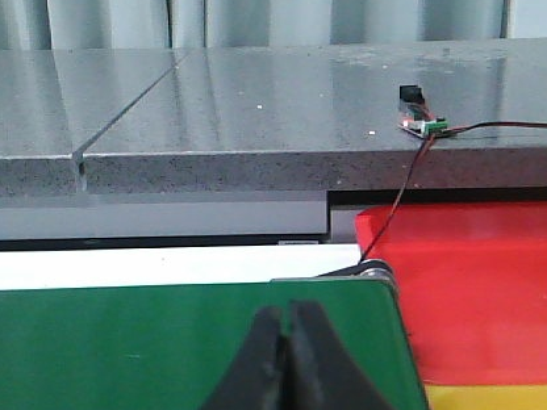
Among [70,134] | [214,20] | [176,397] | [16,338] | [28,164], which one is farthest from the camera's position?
[214,20]

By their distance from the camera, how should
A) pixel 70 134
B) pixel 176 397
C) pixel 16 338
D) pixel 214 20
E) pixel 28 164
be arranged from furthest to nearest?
1. pixel 214 20
2. pixel 70 134
3. pixel 28 164
4. pixel 16 338
5. pixel 176 397

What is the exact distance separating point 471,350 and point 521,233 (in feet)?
0.593

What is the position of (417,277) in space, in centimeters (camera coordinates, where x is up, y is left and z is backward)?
(-6.0, -12.0, -54.0)

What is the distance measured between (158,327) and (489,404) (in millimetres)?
188

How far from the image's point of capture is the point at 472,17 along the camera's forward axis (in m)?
1.191

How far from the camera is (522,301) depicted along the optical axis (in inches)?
19.83

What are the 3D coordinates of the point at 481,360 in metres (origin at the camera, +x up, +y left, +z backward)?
(-0.103, -0.138, -0.435)

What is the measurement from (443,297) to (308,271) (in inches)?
4.51

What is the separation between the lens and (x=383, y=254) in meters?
0.573

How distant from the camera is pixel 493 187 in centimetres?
56.7

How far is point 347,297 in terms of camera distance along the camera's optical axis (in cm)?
38.2

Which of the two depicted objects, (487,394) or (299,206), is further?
(299,206)

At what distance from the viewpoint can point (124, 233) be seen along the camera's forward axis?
0.621 meters

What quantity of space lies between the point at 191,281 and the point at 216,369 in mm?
231

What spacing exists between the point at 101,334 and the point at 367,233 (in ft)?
0.870

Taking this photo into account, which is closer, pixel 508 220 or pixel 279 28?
pixel 508 220

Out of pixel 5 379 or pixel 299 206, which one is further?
pixel 299 206

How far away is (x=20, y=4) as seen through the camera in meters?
1.181

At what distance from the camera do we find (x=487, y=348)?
44.9 cm

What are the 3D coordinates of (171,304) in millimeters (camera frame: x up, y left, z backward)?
(-58, 60, -385)

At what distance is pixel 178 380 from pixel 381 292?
0.439 feet

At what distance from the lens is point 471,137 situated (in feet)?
1.909
